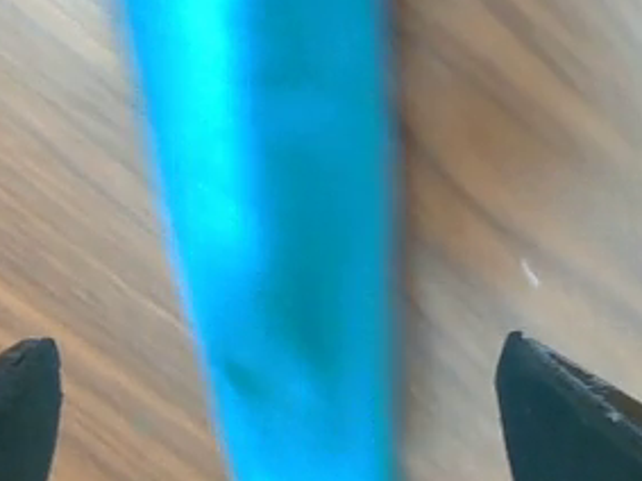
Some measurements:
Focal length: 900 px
At what distance from the camera does the spot at pixel (148, 119) appear? Answer in a sentence.
The spot at pixel (148, 119) is at a depth of 20.4 cm.
Which sits in front relative to the camera, the spot at pixel (96, 182) or the spot at pixel (193, 225)? Answer in a sentence.
Of the spot at pixel (96, 182) and the spot at pixel (193, 225), the one in front from the camera's view is the spot at pixel (193, 225).
Depth check: which is nearer the camera, the spot at pixel (348, 234) or the spot at pixel (575, 414)? Answer in a sentence.
For the spot at pixel (348, 234) versus the spot at pixel (575, 414), closer to the camera is the spot at pixel (575, 414).
The spot at pixel (377, 264) — depth? Answer in a sentence.
Along the camera's viewing axis, the spot at pixel (377, 264) is 18.9 cm out.
